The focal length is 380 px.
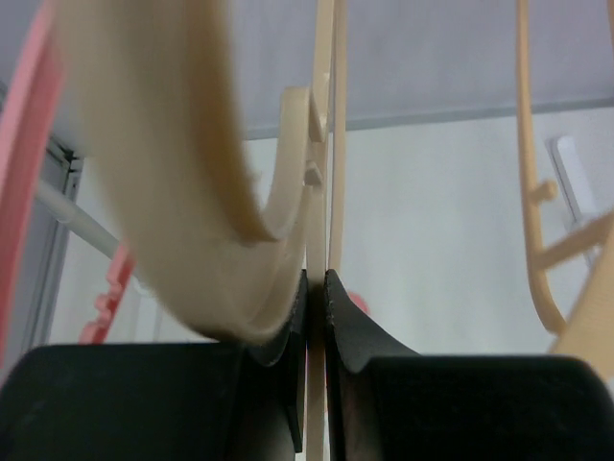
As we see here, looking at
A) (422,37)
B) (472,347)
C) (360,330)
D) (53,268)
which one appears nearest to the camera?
(360,330)

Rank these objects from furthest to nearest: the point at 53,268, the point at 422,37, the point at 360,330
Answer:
the point at 53,268, the point at 422,37, the point at 360,330

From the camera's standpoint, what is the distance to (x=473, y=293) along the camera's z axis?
0.582 m

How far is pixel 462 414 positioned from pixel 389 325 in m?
0.562

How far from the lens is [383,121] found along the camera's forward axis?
2.393 feet

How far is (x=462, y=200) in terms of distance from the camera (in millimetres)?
650

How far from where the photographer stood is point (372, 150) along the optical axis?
0.702m

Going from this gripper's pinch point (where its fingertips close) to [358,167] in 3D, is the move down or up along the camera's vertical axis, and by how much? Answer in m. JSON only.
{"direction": "up", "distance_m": 0.135}

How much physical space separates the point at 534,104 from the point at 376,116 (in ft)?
1.037

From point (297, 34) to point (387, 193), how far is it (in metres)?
0.295

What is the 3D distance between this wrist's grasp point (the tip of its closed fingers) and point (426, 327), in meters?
0.465

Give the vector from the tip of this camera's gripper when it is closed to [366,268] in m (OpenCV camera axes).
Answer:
(0.088, 0.041, 0.457)

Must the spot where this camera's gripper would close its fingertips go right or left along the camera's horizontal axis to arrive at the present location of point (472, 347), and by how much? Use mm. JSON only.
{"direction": "right", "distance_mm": 236}

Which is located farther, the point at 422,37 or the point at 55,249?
the point at 55,249

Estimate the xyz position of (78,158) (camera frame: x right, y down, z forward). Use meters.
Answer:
(-0.468, -0.144, 0.743)

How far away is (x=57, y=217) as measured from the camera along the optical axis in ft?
1.206

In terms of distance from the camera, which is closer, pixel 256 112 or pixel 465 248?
pixel 465 248

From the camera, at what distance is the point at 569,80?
2.265ft

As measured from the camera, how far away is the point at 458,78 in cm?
66.4

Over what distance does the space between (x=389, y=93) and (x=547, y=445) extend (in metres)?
0.718

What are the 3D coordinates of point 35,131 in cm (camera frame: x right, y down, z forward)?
(-10.6, -3.8, 14.1)

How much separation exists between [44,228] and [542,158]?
0.919m

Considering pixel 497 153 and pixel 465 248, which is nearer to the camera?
pixel 465 248

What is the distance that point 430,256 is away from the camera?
61.0 cm

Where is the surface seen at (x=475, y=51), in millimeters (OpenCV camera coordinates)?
(271, -297, 614)

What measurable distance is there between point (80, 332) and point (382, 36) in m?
0.657

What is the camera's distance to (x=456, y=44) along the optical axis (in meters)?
0.601
